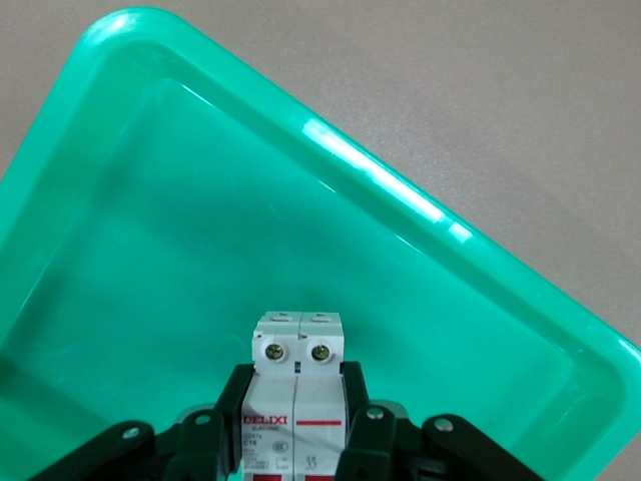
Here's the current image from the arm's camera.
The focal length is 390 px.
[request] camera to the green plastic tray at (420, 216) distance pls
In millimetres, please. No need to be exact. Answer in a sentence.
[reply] That's 184mm.
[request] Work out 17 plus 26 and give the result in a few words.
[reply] It's 43.
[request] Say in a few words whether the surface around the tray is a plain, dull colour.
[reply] Yes, it is.
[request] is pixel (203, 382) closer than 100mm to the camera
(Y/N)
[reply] N
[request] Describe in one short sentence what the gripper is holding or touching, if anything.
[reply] The gripper is holding a white circuit breaker.
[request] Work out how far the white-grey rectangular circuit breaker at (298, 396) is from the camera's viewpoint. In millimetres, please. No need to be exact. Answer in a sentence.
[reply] That's 137mm.
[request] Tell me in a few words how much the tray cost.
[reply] Can't tell from the photo.
